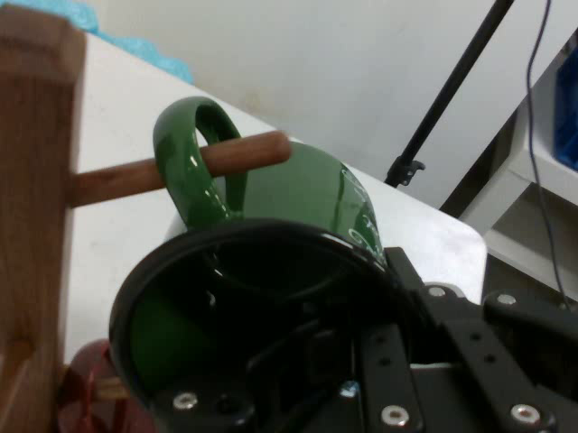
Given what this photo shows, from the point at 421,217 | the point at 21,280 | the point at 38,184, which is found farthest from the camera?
the point at 421,217

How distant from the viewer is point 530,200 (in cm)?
127.3

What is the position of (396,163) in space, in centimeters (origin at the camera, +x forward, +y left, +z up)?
(79.9, -15.7, 7.6)

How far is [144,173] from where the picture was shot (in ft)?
0.510

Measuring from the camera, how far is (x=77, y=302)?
1.388 feet

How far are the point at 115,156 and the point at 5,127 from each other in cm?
41.5

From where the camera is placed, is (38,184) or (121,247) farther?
(121,247)

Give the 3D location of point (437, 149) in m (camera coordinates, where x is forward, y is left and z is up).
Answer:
(1.040, -0.281, 0.127)

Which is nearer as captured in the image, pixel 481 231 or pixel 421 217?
pixel 421 217

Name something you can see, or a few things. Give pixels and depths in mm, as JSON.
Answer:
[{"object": "brown mug tree post", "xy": [32, 180], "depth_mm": 147}, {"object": "wooden peg", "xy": [248, 153], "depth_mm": 163}]

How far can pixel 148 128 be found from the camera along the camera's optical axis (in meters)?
0.575

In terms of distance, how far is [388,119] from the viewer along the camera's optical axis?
1.026 meters

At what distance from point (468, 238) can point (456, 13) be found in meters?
0.432

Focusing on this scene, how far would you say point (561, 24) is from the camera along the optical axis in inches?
33.53

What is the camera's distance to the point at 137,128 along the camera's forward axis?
569mm

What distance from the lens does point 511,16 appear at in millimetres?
852

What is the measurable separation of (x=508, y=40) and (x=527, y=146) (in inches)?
8.31

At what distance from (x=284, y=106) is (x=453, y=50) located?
330 mm
